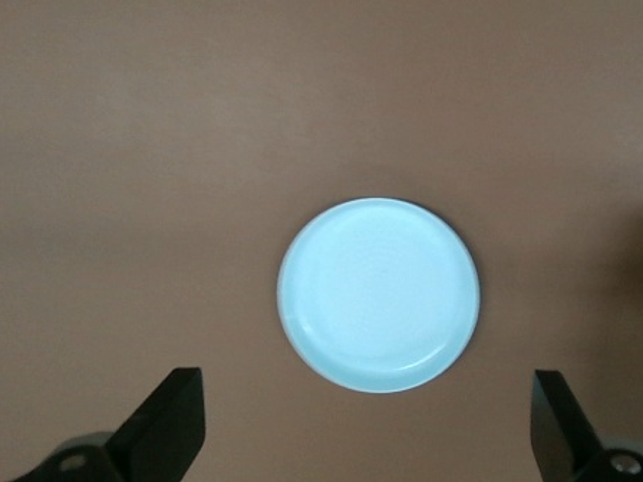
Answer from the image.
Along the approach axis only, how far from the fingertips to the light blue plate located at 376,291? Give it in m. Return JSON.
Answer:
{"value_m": 0.365}
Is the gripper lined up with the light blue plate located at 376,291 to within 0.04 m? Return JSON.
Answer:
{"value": false}
